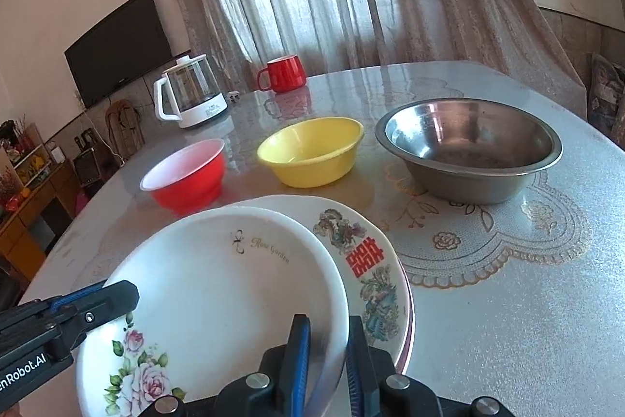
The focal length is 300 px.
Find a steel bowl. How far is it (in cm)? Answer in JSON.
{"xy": [468, 149], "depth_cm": 27.4}
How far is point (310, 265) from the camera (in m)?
0.14
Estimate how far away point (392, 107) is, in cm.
44.3
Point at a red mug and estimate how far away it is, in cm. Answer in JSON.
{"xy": [284, 74], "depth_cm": 63.6}
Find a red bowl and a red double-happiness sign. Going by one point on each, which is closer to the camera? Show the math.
Red bowl: at (188, 178), depth ≈ 28.2 cm
Red double-happiness sign: at (371, 260), depth ≈ 16.4 cm
Comparison: 16.4 < 28.2
Closer to the camera: red double-happiness sign
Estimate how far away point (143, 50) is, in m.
1.48
